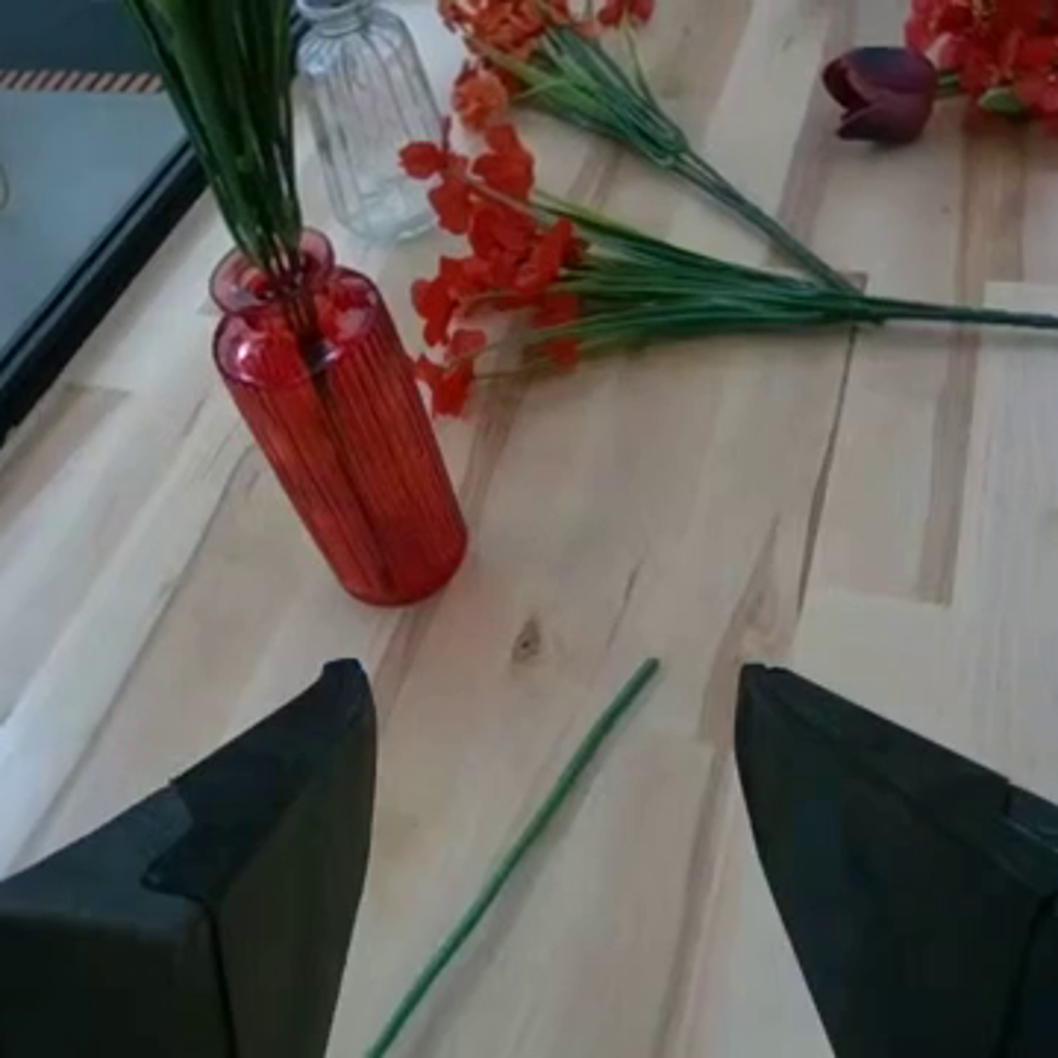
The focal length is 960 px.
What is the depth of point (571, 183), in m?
0.47
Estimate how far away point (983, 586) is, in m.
0.30
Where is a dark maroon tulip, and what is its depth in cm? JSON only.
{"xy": [880, 77], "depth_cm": 41.8}
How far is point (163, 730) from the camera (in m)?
0.33
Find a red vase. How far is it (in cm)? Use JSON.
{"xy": [330, 401], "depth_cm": 27.4}
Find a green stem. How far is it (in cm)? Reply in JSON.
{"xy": [650, 665], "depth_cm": 30.6}
